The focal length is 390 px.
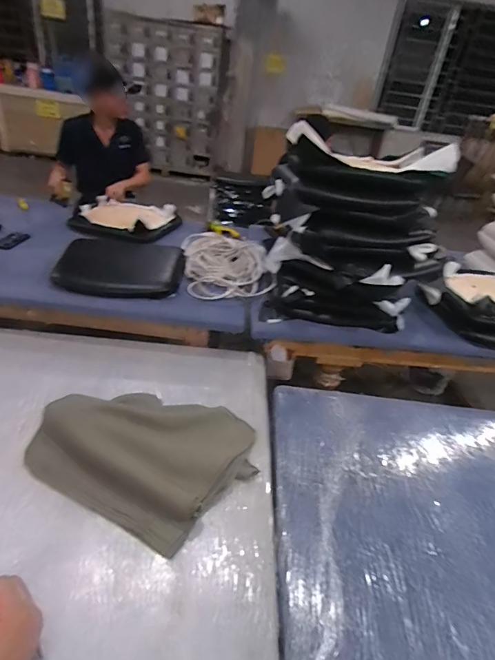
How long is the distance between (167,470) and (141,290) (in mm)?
695

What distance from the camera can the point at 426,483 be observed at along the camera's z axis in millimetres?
1023

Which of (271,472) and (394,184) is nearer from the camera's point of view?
(271,472)

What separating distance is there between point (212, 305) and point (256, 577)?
871 millimetres

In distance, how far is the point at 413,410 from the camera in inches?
49.84

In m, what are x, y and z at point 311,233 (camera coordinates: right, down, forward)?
(0.210, -0.313, 1.259)

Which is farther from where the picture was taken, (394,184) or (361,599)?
(394,184)

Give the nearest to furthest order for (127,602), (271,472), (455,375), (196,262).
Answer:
1. (127,602)
2. (271,472)
3. (196,262)
4. (455,375)

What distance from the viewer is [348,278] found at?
49.40 inches

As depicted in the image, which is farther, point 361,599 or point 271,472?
point 271,472

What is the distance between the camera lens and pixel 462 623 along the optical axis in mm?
754

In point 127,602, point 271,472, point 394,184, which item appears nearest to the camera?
point 127,602

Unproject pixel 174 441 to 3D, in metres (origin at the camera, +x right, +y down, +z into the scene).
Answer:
(-0.193, 0.295, 1.019)

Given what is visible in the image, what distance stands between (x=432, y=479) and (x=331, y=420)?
30.2 centimetres

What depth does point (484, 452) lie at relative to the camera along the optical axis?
1.15m

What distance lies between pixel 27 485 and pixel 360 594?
0.76m

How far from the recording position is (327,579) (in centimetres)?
79.4

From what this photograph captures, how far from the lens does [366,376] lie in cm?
244.7

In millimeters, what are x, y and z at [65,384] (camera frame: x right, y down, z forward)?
(-553, 165, 1177)

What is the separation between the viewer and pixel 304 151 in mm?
1196

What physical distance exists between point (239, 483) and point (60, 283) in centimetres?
94.1

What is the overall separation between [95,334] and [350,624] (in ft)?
3.76

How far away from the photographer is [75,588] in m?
0.74
